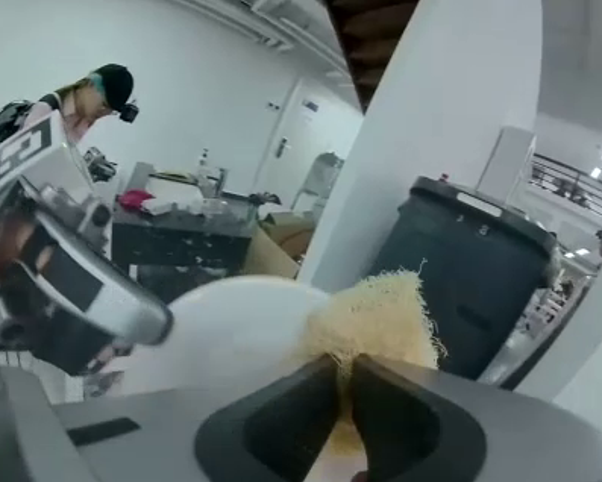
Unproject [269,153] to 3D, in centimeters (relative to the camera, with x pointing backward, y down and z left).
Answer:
(-349.9, -135.1, 52.2)

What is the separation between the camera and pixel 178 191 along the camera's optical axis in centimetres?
123.8

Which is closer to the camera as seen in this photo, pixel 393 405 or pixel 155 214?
pixel 393 405

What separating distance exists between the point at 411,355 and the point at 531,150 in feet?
7.245

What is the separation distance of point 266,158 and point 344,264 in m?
2.968

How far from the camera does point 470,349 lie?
526mm

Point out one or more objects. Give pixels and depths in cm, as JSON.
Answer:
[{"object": "plate", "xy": [226, 331], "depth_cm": 12.1}, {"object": "scrubber", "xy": [378, 322], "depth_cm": 10.1}]

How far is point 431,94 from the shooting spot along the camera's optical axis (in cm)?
77.7

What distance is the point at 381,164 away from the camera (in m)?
0.835

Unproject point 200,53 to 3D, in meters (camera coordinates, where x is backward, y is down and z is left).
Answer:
(-2.391, -2.316, 1.359)

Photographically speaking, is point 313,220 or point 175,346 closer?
point 175,346

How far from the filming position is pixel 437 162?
3.355 feet

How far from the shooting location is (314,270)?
0.935m

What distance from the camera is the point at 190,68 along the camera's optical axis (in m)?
2.435

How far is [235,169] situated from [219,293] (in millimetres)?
3558

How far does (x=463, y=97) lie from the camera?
0.889 metres

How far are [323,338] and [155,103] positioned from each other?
3.448 metres

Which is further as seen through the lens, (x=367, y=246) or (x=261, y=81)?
(x=261, y=81)
